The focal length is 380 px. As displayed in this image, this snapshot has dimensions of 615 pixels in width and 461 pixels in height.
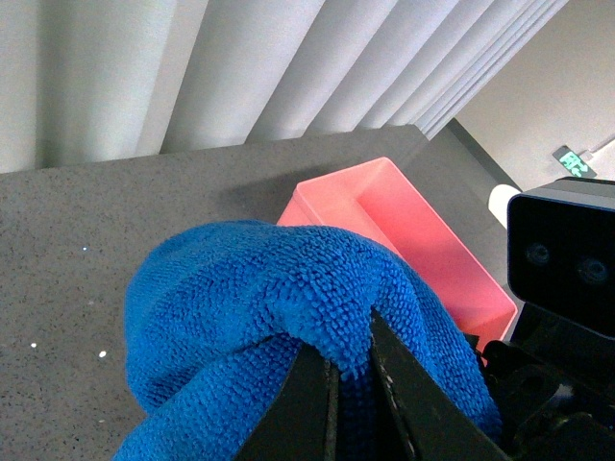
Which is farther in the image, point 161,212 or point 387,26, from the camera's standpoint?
point 387,26

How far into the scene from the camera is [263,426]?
6.0 centimetres

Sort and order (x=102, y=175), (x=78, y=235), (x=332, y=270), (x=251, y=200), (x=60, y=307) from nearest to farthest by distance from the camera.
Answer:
(x=332, y=270), (x=60, y=307), (x=78, y=235), (x=102, y=175), (x=251, y=200)

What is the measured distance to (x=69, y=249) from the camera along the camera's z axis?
15.97 inches

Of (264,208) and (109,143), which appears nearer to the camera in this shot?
(109,143)

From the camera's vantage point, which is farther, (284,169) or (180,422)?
(284,169)

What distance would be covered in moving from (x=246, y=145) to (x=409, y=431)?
648 millimetres

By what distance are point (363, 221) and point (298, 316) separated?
584 mm

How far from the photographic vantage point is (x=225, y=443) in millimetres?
88

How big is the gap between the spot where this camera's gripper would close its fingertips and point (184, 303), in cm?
4.4

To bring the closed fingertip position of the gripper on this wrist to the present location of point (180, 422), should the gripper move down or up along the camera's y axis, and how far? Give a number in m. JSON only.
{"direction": "down", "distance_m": 0.025}

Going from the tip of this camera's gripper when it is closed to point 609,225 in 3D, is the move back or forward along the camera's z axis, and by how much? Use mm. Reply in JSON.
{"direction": "forward", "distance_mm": 20}

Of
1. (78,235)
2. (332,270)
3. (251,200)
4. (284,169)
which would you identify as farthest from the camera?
(284,169)

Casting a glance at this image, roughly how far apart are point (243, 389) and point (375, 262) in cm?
4.5

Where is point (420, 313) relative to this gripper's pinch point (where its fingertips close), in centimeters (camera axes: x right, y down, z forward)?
(2.3, 0.0, 0.7)

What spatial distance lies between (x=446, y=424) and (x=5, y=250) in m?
0.448

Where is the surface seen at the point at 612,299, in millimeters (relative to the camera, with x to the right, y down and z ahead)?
(103, 21, 128)

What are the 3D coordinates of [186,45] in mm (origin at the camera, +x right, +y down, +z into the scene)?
(-131, -208, 414)

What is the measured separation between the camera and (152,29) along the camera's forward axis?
0.367 metres

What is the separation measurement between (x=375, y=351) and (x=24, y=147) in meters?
0.489

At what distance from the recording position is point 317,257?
9.0cm

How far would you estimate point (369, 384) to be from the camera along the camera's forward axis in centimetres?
7.6

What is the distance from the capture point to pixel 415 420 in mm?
62

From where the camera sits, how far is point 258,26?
1.531 ft

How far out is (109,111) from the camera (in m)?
0.446

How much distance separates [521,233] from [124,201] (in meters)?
0.453

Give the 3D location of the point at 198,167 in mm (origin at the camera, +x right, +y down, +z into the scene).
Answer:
(-164, -104, 577)
